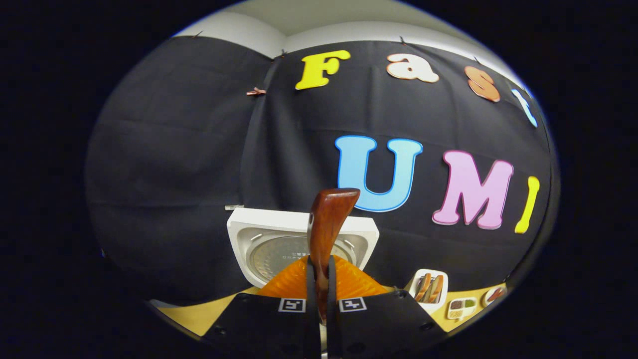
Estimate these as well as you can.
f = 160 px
### what is distance of the point at (430, 119) to the camera
Report lengths in inches. Format: JSON
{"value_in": 18.3}

### how far is it the point at (345, 149) to the point at (263, 140)
Report lengths in inches. Format: JSON
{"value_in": 15.4}

### What's the camera's distance to the point at (345, 149) (inches)? Format: JSON
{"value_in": 24.2}

### How far into the scene is the point at (327, 232), counting from the camera (inches)? Format: JSON
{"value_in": 4.2}

### Can you tell how far the point at (400, 125) is from the camera (inches)? Format: JSON
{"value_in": 21.0}

### What's the distance from my viewpoint to the point at (401, 97) (inches)? Format: JSON
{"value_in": 20.1}

